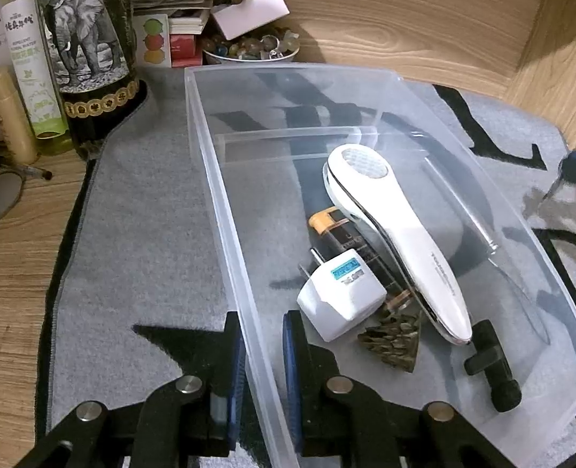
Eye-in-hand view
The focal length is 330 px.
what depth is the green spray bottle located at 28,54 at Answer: about 17.1 centimetres
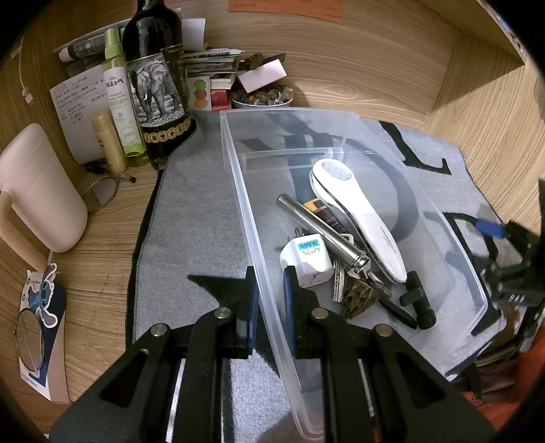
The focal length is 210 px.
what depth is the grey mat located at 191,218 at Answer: about 20.0 centimetres
